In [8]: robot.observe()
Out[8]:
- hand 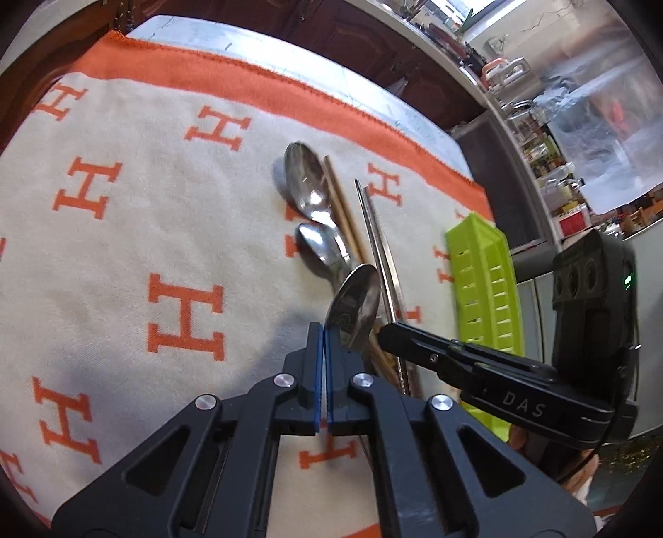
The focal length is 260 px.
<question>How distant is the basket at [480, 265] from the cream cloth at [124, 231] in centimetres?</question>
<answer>About 31.6 cm</answer>
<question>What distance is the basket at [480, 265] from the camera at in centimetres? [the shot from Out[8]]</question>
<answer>About 24.3 cm</answer>
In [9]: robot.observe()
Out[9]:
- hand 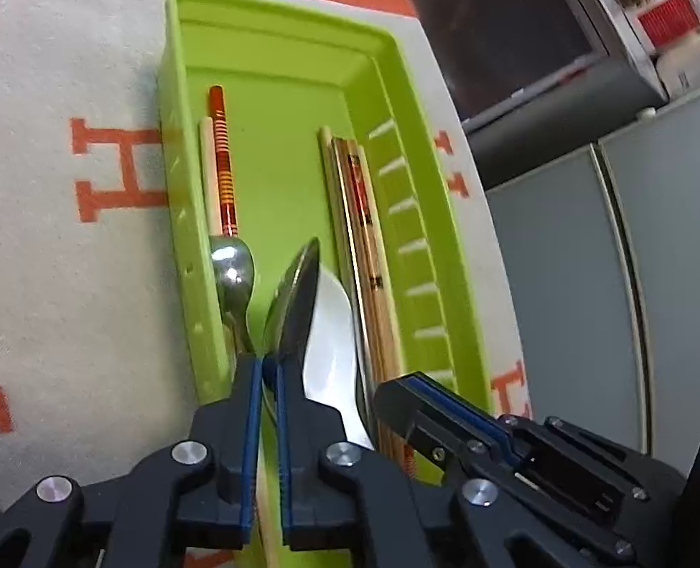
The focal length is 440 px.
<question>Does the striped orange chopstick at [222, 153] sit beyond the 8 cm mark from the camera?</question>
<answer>Yes</answer>
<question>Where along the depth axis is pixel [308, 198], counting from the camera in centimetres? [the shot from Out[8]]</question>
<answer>About 18.6 cm</answer>
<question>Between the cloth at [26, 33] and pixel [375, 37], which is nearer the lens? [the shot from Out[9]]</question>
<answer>The cloth at [26, 33]</answer>
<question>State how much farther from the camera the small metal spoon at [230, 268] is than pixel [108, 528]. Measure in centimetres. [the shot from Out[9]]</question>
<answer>About 9.8 cm</answer>
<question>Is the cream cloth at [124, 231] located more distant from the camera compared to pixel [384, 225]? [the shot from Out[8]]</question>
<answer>No</answer>
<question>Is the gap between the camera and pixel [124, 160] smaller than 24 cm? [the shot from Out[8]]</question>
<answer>Yes</answer>
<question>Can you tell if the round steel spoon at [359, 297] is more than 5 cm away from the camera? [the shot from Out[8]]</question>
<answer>Yes</answer>
